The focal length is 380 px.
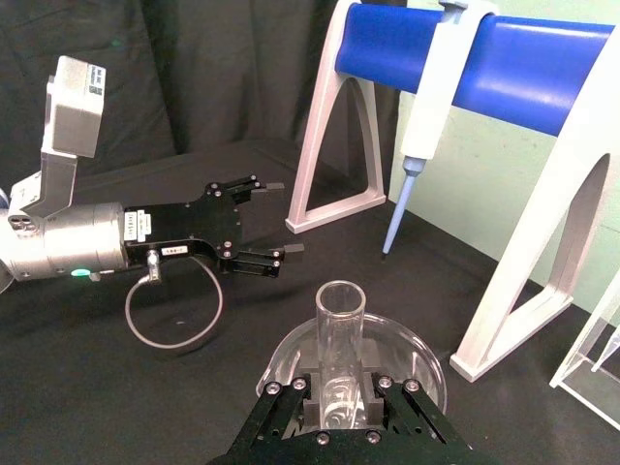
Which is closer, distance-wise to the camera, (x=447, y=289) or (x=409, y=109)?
(x=447, y=289)

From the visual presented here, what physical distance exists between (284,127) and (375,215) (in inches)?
14.53

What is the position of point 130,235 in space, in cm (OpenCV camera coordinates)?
(-14.6, 0.2, 31.0)

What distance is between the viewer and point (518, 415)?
311 millimetres

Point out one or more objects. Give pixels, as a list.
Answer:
- beaker [426, 361]

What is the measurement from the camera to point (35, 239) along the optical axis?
10.99 inches

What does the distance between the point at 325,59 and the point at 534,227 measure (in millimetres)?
292

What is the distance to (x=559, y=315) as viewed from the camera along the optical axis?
400 millimetres

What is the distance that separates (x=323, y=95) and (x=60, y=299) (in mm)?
373

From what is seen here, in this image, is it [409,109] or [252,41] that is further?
[409,109]

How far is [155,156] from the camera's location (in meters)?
0.715

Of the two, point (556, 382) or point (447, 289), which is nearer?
point (556, 382)

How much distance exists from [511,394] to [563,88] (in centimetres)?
24.7

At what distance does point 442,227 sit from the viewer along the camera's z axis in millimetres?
910

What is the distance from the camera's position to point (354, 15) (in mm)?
401

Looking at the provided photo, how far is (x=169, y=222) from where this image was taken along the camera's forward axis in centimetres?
32.7

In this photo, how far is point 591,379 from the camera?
1.076 ft

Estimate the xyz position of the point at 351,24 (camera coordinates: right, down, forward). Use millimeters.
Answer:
(45, -224, 406)
